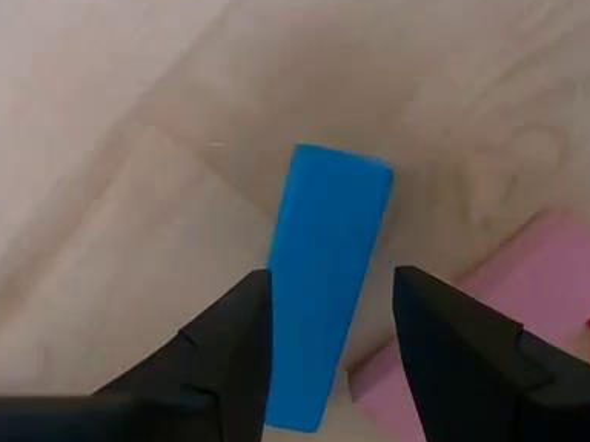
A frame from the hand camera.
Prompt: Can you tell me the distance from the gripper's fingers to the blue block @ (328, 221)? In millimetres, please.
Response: Approx. 18 mm.

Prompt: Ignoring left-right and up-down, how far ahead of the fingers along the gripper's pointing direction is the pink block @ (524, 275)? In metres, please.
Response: Approx. 0.013 m.

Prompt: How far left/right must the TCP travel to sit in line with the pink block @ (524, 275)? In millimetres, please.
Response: 50 mm right.

